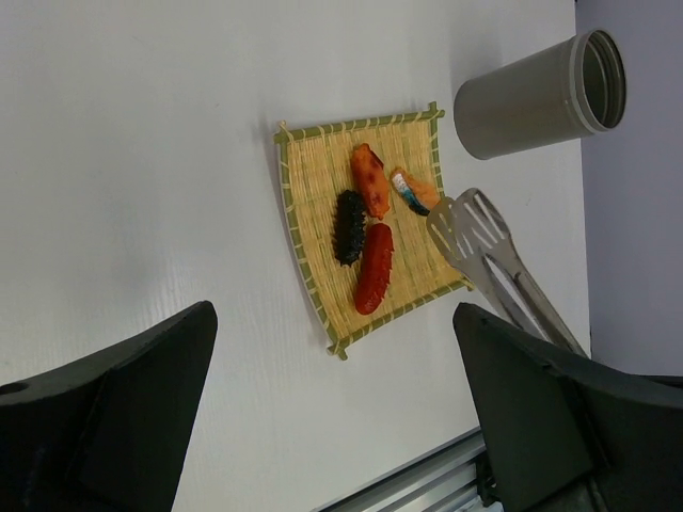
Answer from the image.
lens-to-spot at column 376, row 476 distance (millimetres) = 451
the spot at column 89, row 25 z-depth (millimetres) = 294
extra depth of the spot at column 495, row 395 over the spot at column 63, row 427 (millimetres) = 47
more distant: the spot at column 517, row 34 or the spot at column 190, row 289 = spot at column 517, row 34
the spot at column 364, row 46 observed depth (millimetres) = 435
